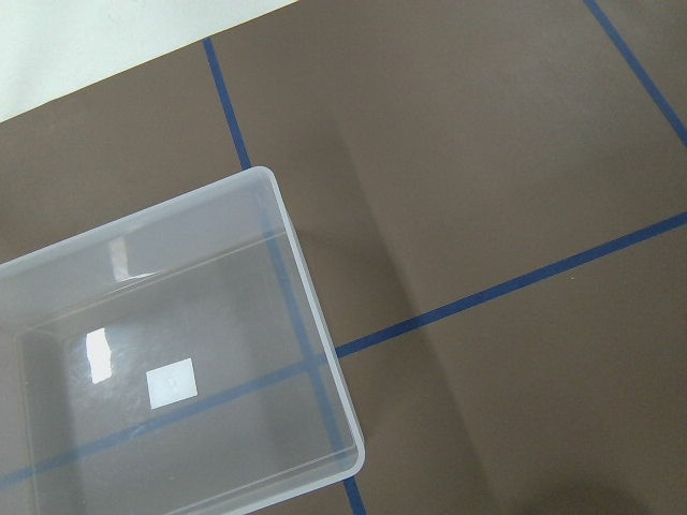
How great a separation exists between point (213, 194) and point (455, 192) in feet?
0.733

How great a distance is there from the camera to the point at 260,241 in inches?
19.12

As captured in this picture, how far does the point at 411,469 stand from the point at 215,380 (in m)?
0.187

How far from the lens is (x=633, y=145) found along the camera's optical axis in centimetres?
46.3

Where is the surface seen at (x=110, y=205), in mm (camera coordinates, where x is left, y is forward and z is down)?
(246, 525, -58)

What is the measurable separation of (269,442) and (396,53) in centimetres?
41.0

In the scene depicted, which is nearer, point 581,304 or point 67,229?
point 581,304

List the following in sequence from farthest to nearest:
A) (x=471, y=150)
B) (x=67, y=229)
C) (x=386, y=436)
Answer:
(x=67, y=229)
(x=471, y=150)
(x=386, y=436)

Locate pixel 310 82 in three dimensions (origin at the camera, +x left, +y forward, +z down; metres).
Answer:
(0.036, 0.538, -0.192)

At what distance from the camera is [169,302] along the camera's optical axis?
480 mm

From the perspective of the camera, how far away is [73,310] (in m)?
0.490

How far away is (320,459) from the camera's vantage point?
0.416m

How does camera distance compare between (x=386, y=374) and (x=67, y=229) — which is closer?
(x=386, y=374)

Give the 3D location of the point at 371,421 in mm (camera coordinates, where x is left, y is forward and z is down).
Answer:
(-23, 420, 135)

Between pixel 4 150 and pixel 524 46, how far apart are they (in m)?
0.584

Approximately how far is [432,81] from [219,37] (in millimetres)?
253

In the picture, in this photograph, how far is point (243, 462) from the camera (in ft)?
1.388

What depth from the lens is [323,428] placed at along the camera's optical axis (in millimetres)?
423

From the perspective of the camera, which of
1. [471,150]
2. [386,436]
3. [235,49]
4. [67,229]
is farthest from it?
[235,49]

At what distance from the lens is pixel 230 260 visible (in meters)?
0.485

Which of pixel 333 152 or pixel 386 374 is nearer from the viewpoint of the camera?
pixel 386 374

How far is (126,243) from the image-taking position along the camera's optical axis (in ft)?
1.396

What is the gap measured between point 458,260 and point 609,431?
181 mm
